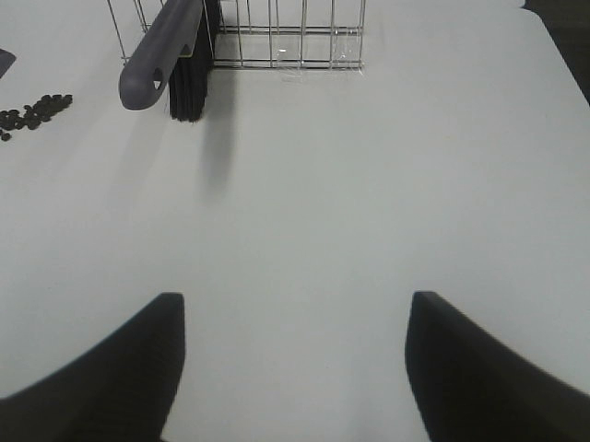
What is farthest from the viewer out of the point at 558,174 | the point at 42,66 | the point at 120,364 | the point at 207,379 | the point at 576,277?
the point at 42,66

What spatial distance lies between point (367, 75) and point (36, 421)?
54.7 cm

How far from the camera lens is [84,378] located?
0.253 feet

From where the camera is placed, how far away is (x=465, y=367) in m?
0.087

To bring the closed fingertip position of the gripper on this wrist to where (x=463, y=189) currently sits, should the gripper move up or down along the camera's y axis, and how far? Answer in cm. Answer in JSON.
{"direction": "up", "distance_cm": 4.7}

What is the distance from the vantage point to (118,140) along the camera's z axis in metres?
0.490

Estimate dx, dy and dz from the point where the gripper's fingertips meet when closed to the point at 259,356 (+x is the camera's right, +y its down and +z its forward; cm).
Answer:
(-2.7, 8.2, 22.6)

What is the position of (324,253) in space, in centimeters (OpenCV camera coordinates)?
(2.6, 4.3, 40.3)

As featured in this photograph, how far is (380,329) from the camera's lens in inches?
14.18

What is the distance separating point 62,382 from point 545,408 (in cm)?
7.5

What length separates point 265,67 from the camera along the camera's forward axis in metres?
0.574

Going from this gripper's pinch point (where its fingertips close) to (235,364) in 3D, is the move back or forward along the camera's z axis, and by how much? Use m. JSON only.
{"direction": "forward", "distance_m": 0.222}

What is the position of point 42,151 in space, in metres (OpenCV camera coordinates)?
(-0.260, -0.055, 0.479)

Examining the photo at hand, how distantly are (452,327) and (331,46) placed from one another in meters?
0.546

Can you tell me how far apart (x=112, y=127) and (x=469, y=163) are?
37.9 cm

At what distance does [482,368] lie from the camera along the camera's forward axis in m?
0.081

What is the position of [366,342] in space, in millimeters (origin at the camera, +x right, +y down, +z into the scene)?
(54, 105, 353)

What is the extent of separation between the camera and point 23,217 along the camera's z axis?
1.395ft

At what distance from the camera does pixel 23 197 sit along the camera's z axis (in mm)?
441

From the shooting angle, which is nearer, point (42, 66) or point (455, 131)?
point (455, 131)

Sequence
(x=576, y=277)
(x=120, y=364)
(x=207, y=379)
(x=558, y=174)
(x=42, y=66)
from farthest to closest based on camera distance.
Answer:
(x=42, y=66), (x=558, y=174), (x=576, y=277), (x=207, y=379), (x=120, y=364)

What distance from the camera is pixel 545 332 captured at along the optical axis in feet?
1.180

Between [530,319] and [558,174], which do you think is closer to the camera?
[530,319]

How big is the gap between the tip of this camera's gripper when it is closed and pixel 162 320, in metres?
0.036

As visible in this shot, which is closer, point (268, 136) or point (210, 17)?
point (268, 136)

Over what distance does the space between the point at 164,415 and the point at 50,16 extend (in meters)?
0.693

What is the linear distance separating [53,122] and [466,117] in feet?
1.490
